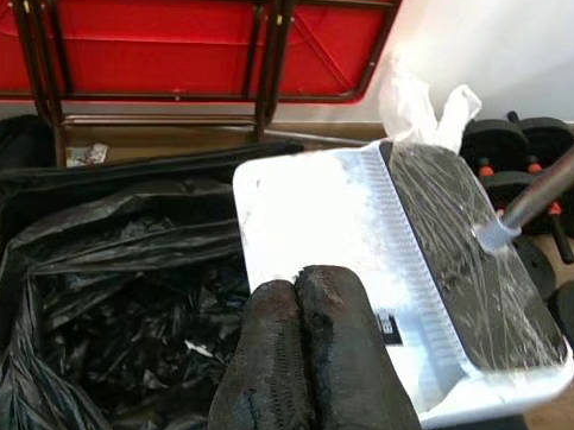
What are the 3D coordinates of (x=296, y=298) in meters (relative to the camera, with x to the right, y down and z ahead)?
(0.002, 0.015, 0.086)

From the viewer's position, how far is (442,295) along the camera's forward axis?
16.22 inches

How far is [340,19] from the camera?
2.984ft

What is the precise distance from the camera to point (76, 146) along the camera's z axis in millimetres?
1099

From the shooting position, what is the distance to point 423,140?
0.998 metres

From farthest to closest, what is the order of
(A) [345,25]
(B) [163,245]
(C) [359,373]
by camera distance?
(A) [345,25] > (B) [163,245] > (C) [359,373]

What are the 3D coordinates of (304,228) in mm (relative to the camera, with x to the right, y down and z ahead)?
(17, 13, 451)

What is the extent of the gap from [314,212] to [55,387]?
368 millimetres

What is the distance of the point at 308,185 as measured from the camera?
0.495m

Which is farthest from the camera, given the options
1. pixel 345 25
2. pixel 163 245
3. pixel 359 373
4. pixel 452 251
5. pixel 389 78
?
pixel 389 78

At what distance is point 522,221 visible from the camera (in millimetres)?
441

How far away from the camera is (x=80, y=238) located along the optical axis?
0.646 m

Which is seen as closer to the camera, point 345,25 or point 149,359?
point 149,359

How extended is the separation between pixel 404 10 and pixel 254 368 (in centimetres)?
106.0

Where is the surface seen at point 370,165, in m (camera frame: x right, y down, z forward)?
(0.086, -0.051, 0.504)

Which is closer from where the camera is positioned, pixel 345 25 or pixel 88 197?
pixel 88 197

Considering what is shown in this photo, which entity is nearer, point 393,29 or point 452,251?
point 452,251

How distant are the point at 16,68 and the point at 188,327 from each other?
0.559 meters

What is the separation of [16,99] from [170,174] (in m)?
0.409

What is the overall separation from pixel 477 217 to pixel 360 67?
62.1 centimetres

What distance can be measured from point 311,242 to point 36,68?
0.627 metres

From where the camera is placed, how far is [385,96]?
3.512ft

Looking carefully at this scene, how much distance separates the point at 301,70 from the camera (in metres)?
0.985
